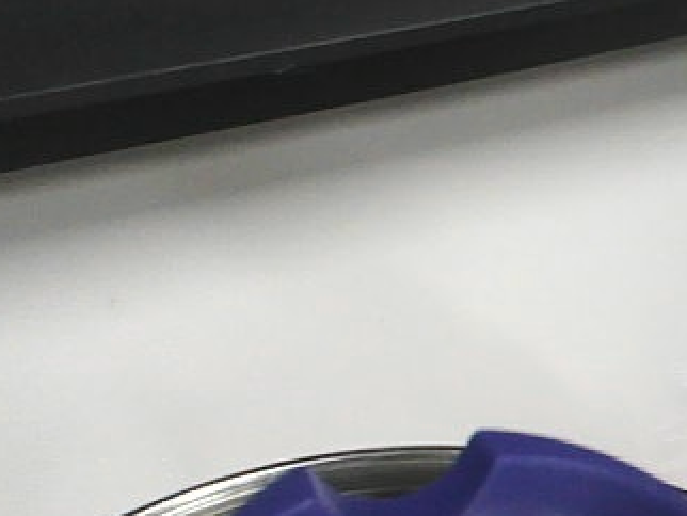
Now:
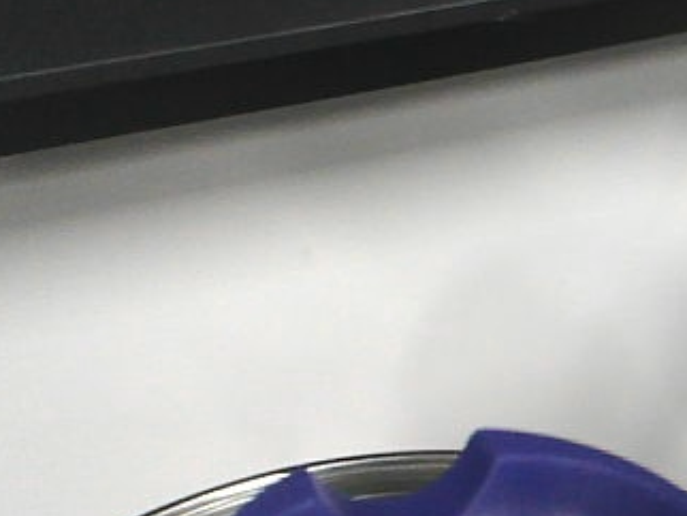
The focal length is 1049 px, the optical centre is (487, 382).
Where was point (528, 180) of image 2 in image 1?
[341, 217]
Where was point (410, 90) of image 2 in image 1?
[210, 132]
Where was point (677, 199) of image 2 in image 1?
[494, 230]
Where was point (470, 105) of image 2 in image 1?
[275, 146]
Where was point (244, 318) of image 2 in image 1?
[50, 368]
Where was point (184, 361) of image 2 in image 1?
out of view
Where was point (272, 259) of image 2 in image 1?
[75, 306]
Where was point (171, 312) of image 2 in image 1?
out of view
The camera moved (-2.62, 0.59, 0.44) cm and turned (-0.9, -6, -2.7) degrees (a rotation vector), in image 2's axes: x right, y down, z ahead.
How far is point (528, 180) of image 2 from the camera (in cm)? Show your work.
In image 1: (341, 217)
Lens distortion: small
Without the rotation = (341, 217) rotated by (0.9, 6, 2.7) degrees = (460, 197)
Shift in x = 460 − 528 = -68 px
Pixels from centre = 460 − 487 = -27 px
Depth = (focal length × move right − pixels from centre × move ahead) / shift = (1049 × (-2.62) − (-27) × 0.44) / (-68) = (-2748.38 − (-11.88)) / (-68) = -2736.5 / (-68) = 40.2 cm
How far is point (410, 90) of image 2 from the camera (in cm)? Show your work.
In image 1: (210, 132)
Lens distortion: small
Without the rotation = (210, 132) rotated by (0.9, 6, 2.7) degrees = (336, 110)
Shift in x = 336 − 410 = -74 px
Pixels from centre = 336 − 487 = -151 px
Depth = (focal length × move right − pixels from centre × move ahead) / shift = (1049 × (-2.62) − (-151) × 0.44) / (-74) = (-2748.38 − (-66.44)) / (-74) = -2681.94 / (-74) = 36.2 cm
